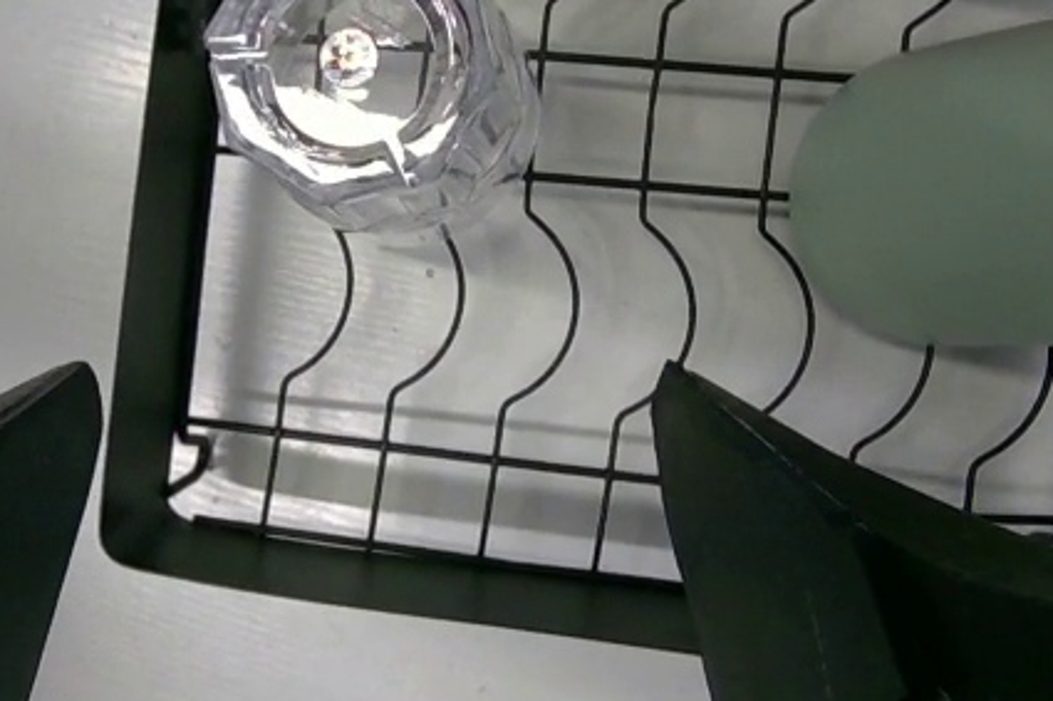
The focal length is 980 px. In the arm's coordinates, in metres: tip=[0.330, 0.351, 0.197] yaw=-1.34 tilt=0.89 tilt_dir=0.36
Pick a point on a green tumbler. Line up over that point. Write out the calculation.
Green tumbler: at (1007, 179)
Spot straight below the gripper: (479, 327)
Error right in the picture ≈ 0.111 m
Error up in the picture ≈ 0.036 m
Picture right, in the arm's axes = (cos(yaw), sin(yaw)) = (cos(-1.34), sin(-1.34)) = (0.229, -0.973)
Picture up, in the arm's axes = (-sin(yaw), cos(yaw)) = (0.973, 0.229)
Move = error right * picture right + error up * picture up = 0.111 * (0.229, -0.973) + 0.036 * (0.973, 0.229) = (0.060, -0.100) m
Goal = tip + move = (0.330, 0.351) + (0.060, -0.100) = (0.390, 0.251) m
Length of the move = sqrt(0.060^2 + (-0.100)^2) = 0.117 m
Lined up before moving (within 0.02 m)? 0.117 >= 0.02, so no
